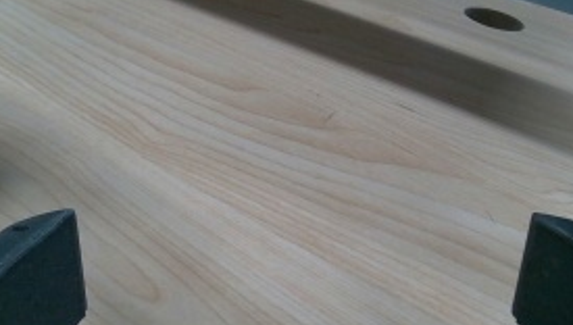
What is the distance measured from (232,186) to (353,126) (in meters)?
0.100

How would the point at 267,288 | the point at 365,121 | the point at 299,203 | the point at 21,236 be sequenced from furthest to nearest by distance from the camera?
the point at 365,121
the point at 299,203
the point at 267,288
the point at 21,236

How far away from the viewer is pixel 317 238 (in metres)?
0.219

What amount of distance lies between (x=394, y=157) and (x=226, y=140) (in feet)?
0.335

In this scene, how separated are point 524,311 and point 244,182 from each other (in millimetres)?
166

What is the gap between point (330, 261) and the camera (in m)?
0.210

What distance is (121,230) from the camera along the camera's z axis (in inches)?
8.06

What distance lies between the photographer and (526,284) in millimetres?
92

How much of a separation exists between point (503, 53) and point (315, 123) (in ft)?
0.750

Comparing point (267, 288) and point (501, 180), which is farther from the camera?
point (501, 180)

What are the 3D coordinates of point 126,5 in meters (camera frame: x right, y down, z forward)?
(-0.141, -0.137, 0.397)

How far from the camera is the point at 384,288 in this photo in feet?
0.663

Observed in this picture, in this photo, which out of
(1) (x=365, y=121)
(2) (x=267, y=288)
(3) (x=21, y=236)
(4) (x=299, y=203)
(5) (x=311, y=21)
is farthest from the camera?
(5) (x=311, y=21)

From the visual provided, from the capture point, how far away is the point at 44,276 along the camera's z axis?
7.6 centimetres

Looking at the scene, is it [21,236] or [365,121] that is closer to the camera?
[21,236]

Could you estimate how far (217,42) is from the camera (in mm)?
365

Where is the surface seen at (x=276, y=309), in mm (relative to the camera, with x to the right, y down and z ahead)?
(-4, 61, 185)

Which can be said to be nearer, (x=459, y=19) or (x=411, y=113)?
(x=411, y=113)

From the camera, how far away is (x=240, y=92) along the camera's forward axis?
0.312 metres

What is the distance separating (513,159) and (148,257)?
232 millimetres

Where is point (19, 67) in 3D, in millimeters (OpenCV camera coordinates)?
(-181, -64, 299)

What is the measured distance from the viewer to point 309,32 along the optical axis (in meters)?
0.401

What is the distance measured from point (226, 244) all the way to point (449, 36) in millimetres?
327
